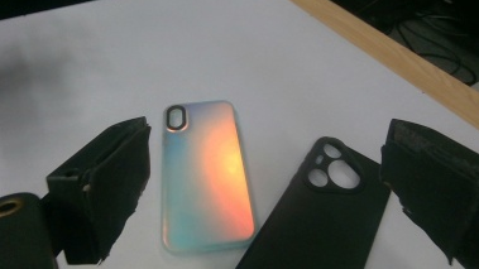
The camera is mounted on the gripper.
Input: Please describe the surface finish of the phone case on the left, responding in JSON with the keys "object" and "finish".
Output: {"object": "phone case on the left", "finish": "iridescent, with a smooth gradient of shifting colours"}
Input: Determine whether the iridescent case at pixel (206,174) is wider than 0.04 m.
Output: Yes
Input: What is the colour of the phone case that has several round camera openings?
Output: The phone case with several round camera openings is black.
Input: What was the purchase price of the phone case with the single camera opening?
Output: The purchase price of that phone case cannot be determined from the photo.
